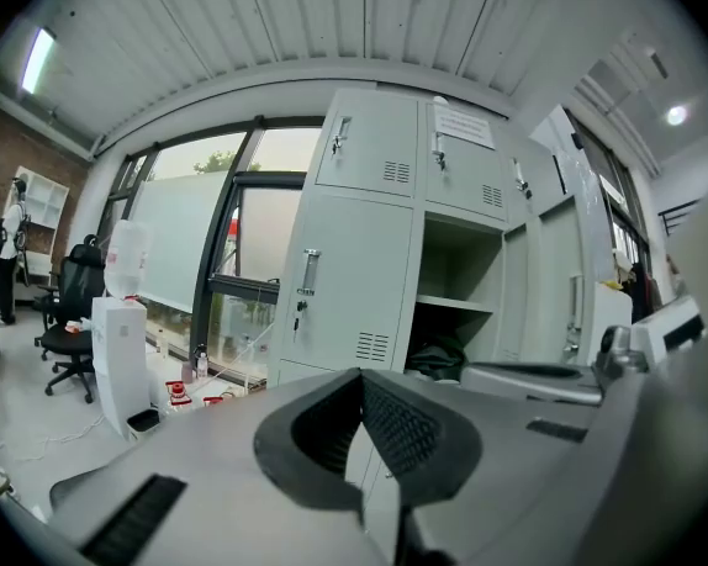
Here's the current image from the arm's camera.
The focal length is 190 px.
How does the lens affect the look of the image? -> The wide-angle lens bends straight lines into curves and leaves the corners dark.
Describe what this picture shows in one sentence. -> A wide-angle view over a gripper with dark textured fingers shows a bank of pale metal lockers, one of them open, beside large windows with a black office chair and a white water dispenser to the left.
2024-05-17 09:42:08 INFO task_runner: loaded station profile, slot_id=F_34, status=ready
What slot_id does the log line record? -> The log line records the slot_id as F_34.
How far is the tall door at (341, 285) from me, looking through this camera? Answer in cm. Return JSON. -> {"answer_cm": 43.3}
The upright handle at (310, 273) — depth? Answer in cm. Return JSON. -> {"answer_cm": 43.7}
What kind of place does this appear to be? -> It appears to be an indoor office or workshop space with a white ribbed ceiling.
